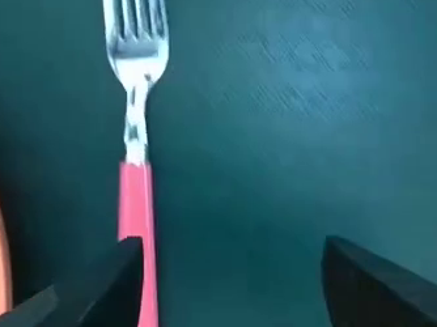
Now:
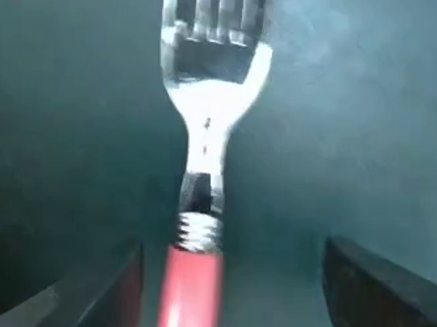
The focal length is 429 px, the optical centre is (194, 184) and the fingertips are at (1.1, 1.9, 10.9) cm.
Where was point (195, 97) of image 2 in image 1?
[129, 68]
